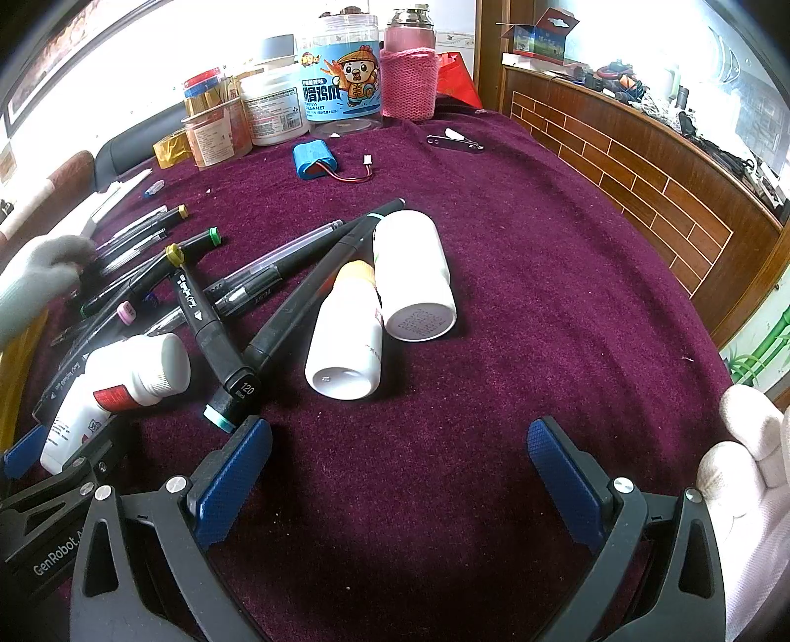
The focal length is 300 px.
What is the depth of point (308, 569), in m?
0.081
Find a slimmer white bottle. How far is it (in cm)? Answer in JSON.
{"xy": [344, 359], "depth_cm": 10.2}
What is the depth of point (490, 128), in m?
0.292
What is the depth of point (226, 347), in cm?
11.1
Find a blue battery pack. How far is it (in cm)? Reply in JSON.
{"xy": [308, 152], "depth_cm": 24.4}
